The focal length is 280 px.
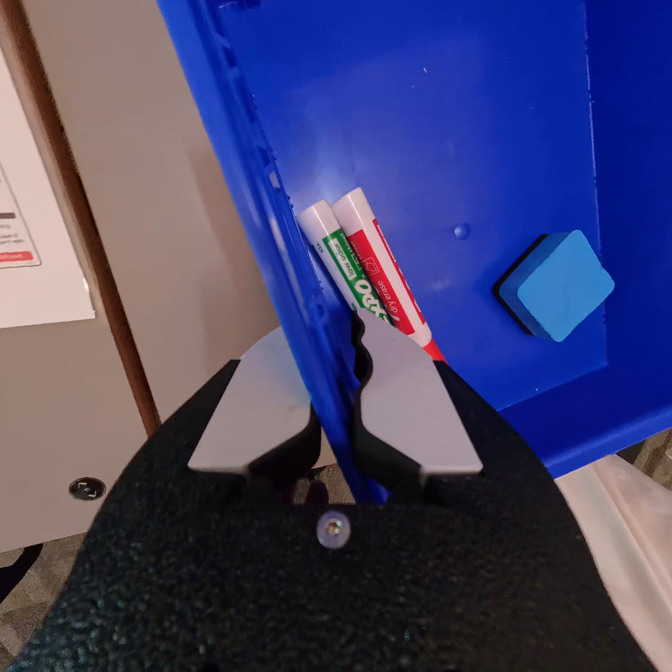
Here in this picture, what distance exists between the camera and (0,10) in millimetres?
196

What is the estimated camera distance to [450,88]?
147 millimetres

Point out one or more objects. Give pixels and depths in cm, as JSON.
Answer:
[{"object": "green marker", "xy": [336, 261], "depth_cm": 15.0}, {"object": "tilted blue bin", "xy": [454, 120], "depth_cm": 15.1}, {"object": "eraser", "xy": [556, 285], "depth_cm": 16.4}]

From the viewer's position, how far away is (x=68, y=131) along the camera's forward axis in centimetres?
22.9

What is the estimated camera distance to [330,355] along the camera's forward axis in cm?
9.5

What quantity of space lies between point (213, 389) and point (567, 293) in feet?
0.644

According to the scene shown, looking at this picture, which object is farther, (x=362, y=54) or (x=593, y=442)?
(x=593, y=442)

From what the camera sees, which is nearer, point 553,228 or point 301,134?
point 301,134

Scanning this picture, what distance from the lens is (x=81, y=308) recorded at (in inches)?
10.40

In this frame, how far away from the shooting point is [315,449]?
7.6 cm

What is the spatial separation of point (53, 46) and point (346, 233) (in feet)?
0.918

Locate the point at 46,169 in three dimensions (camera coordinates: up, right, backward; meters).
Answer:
(0.135, -0.235, -0.228)

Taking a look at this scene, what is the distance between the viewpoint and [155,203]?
26.0cm

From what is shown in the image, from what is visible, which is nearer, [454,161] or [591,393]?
[454,161]

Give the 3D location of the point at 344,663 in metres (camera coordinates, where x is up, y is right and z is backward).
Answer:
(-0.042, 0.001, -0.036)

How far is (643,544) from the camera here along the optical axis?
0.435 metres

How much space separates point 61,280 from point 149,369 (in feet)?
0.358

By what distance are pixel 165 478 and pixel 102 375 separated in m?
0.308
